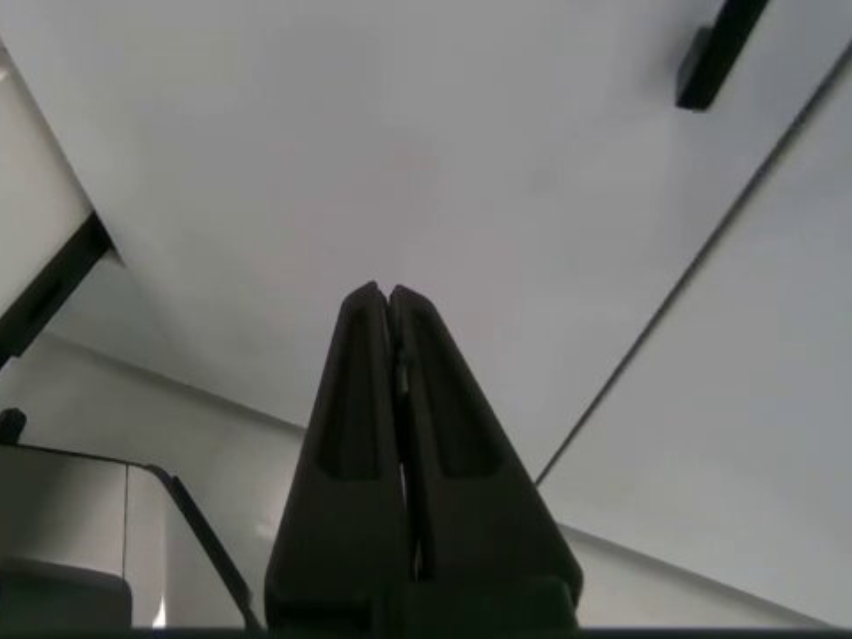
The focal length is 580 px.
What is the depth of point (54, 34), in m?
0.287
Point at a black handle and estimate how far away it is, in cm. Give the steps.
Location: (719, 41)
Endpoints: (695, 38), (735, 60)
Apparent size = sqrt((735 - 695)^2 + (60 - 38)^2) = 46 px
Actual size ≈ 1.4 cm
Depth = focal length * actual size / apparent size = 580 * 1.4 / 46 = 17.7 cm
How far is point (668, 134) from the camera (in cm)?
20.1
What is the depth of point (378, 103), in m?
0.239
